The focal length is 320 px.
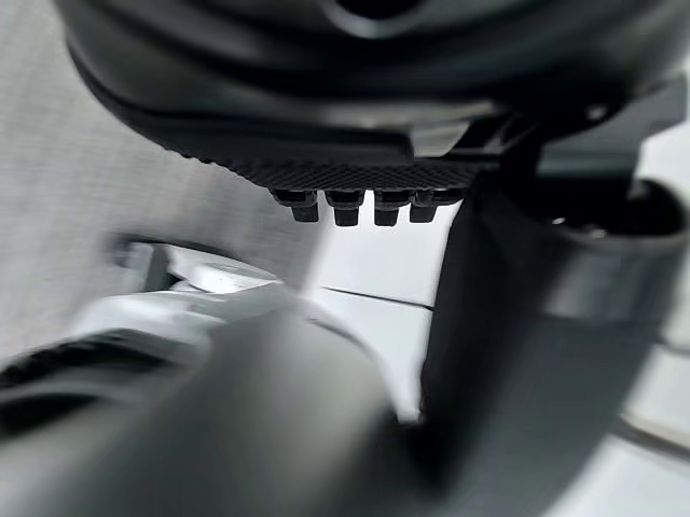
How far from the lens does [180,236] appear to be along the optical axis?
558 mm

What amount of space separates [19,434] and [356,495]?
10.1 centimetres

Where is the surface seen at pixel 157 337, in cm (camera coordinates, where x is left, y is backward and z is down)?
(7.0, -11.2, 2.2)

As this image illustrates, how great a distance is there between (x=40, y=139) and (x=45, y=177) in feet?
0.188

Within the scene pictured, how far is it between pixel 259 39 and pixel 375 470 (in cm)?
7.8

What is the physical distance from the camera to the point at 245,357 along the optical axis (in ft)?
0.297

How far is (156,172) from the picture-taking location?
1.777 ft

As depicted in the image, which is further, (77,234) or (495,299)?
(77,234)

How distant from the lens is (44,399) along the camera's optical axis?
103 mm

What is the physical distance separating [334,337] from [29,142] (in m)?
0.660

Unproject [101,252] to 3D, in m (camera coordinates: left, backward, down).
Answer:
(0.414, -0.519, -0.035)

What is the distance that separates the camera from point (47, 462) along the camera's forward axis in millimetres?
85

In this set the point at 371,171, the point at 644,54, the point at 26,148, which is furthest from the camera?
the point at 26,148

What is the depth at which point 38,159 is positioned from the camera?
0.484m

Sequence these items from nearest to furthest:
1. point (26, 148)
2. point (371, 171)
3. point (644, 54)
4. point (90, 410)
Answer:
point (644, 54)
point (371, 171)
point (90, 410)
point (26, 148)

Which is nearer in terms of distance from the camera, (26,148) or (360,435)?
(360,435)

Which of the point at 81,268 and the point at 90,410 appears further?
the point at 81,268

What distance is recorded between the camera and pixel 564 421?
5.2 cm

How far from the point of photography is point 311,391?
3.15 inches

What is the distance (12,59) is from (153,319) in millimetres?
615

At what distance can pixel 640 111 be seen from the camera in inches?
1.69

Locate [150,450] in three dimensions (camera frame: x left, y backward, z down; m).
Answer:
(0.046, -0.071, 0.039)

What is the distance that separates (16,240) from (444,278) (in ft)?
2.225
